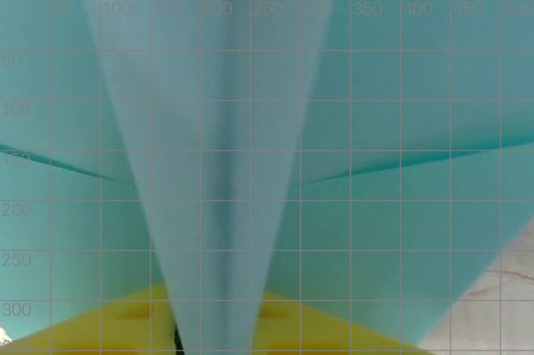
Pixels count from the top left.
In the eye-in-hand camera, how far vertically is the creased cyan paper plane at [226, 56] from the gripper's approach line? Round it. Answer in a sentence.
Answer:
The TCP, moving up or down in the tool frame to center on the creased cyan paper plane at [226, 56], needs to go 5 centimetres up.
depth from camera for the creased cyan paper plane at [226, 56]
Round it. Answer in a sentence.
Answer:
From the lens, the creased cyan paper plane at [226, 56] is about 7 centimetres away.
